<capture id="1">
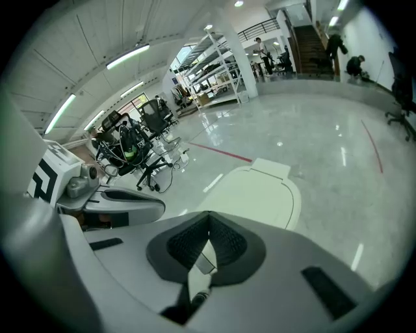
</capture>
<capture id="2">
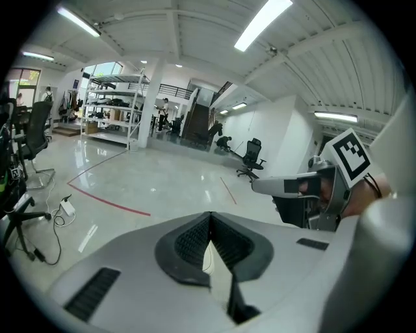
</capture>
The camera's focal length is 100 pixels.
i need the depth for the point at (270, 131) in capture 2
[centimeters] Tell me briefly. Around 272cm.
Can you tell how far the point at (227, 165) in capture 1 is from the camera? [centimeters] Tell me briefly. The point at (227, 165) in capture 1 sits about 89cm away.
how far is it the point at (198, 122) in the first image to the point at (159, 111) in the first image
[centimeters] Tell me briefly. Estimated: 106cm.
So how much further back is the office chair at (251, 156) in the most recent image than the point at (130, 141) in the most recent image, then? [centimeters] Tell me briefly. 71cm more distance.
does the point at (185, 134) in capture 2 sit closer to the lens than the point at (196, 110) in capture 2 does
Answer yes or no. yes
